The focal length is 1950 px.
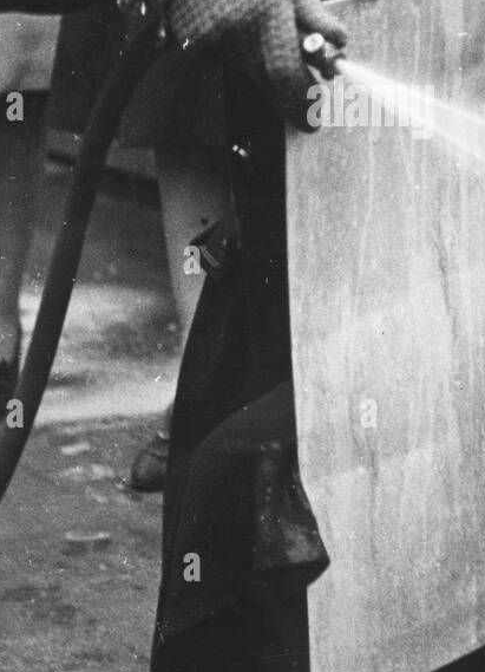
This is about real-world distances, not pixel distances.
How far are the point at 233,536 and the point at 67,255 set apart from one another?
0.29 metres

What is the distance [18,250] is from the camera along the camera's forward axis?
289cm

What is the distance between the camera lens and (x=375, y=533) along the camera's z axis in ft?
5.45

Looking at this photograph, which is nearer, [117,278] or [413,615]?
[413,615]

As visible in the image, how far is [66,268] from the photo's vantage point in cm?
177

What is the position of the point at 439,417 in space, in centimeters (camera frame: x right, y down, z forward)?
(17, 7, 168)

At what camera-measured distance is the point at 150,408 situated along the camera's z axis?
9.43 ft

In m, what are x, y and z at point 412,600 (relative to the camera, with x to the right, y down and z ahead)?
(0.15, 0.23, 1.68)

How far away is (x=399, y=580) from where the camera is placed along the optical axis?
1674mm

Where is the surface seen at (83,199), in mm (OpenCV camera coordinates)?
(-141, -121, 1730)

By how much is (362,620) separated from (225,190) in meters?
1.00

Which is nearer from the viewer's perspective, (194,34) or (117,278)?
(194,34)

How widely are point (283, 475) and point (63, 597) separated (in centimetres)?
65

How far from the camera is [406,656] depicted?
1685 millimetres

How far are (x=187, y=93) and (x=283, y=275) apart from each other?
0.78m

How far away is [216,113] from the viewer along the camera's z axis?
8.27 ft

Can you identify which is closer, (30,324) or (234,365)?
(234,365)

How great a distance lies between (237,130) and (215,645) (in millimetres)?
480

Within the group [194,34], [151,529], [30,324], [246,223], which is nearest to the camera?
[194,34]

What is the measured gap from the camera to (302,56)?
5.06 ft

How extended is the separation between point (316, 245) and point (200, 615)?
0.42m

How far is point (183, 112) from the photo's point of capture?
251cm

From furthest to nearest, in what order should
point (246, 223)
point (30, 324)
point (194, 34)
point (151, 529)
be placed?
point (30, 324) > point (151, 529) > point (246, 223) > point (194, 34)
